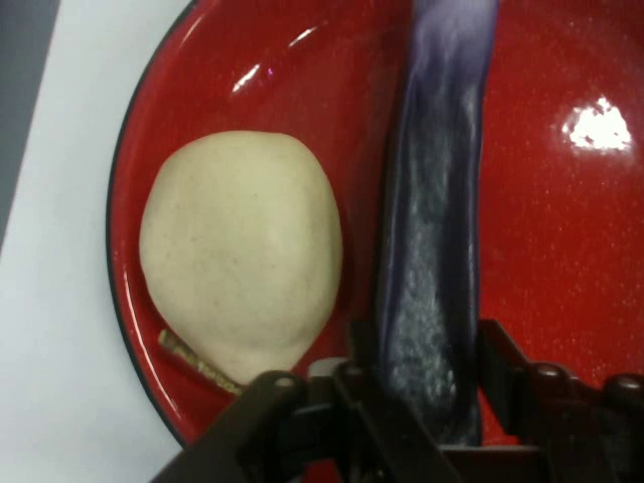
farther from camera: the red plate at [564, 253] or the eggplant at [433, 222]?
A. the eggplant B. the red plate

B.

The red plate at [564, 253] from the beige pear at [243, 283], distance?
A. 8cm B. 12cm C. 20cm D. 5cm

B.

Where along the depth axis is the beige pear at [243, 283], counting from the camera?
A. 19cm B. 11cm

A.

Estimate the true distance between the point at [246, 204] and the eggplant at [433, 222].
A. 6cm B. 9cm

A.

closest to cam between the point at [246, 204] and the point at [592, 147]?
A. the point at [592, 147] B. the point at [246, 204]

B.

